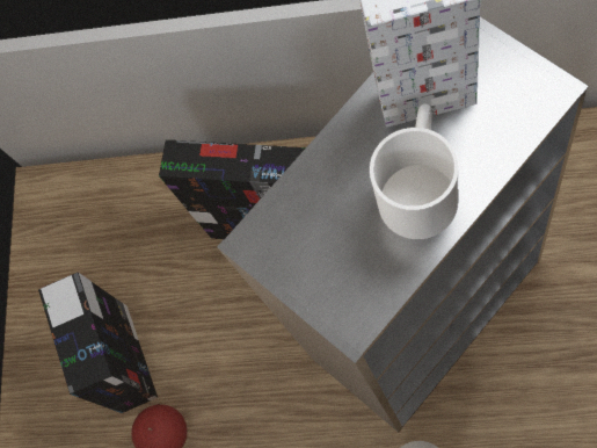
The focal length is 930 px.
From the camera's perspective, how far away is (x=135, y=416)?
142.1 centimetres

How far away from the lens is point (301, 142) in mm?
1519

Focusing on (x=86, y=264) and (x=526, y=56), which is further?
(x=86, y=264)

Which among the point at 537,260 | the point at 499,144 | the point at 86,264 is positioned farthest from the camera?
the point at 86,264

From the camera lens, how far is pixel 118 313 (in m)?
1.409

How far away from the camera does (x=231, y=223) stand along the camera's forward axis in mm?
1398

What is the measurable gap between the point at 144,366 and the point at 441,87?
0.778 m

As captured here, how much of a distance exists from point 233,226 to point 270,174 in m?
0.225

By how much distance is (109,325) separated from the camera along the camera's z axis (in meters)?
1.332

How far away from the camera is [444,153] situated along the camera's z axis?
2.627 ft

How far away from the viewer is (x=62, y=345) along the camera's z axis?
4.136ft

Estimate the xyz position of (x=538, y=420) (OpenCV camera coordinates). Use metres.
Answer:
(0.342, 0.280, 1.319)

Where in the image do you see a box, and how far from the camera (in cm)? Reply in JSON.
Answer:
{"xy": [96, 345], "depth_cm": 125.2}

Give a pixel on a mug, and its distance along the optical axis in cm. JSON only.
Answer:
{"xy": [416, 180], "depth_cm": 85.3}

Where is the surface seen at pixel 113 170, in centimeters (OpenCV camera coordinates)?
(-31.1, -9.0, 156.1)

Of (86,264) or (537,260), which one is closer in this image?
(537,260)

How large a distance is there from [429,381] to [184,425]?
14.28 inches

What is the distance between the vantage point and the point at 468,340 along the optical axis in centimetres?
136.2

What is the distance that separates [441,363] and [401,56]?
70.1 centimetres
